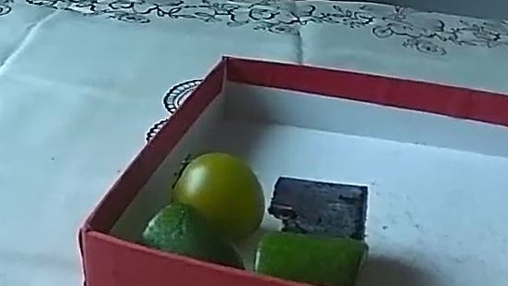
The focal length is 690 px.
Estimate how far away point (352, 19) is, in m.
0.596
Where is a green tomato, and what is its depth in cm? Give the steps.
Location: (216, 185)
Edge pixels: (185, 165), (262, 218)
Apparent size = √((262 − 185)² + (218 − 165)²) = 93 px
Physical size ≈ 3.7 cm
Depth = focal length × physical size / apparent size = 690 × 3.7 / 93 = 27.5 cm
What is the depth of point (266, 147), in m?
0.355
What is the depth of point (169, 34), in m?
0.517
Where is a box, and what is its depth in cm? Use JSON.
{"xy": [488, 189], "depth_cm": 32.4}
